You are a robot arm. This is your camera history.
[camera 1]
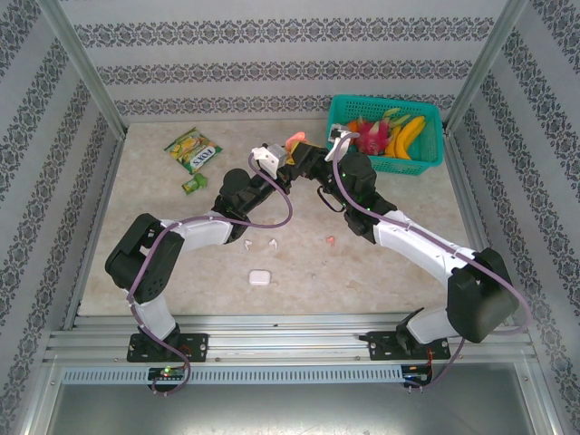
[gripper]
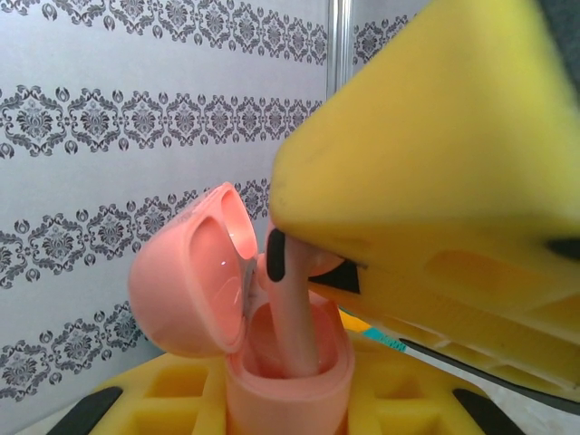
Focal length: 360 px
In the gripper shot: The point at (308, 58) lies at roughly 650mm from the camera.
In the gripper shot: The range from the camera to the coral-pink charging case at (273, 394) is 51mm.
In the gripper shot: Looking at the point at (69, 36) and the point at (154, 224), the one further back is the point at (154, 224).
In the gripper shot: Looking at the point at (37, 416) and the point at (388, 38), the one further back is the point at (388, 38).
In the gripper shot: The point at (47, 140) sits 376mm from the camera.
